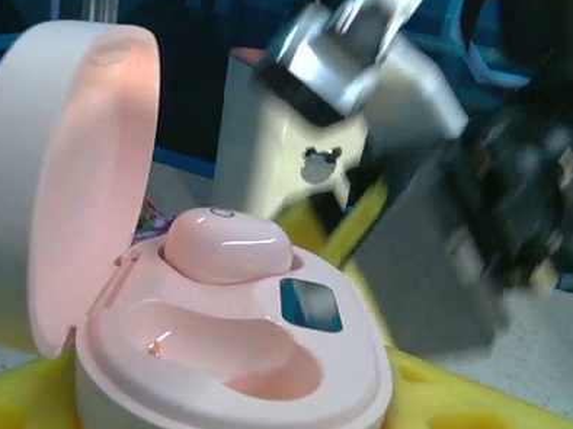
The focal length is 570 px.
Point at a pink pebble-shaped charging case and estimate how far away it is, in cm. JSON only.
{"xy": [231, 405], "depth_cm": 5.5}
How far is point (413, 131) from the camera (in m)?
0.219
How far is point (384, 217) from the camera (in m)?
0.170
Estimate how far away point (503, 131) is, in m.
0.216
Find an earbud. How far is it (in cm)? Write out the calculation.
Pixel: (218, 246)
Edges: (165, 246), (291, 246)
Apparent size = 291 - 165 = 126 px
Physical size: about 1.9 cm
Depth = focal length * physical size / apparent size = 570 * 1.9 / 126 = 8.6 cm
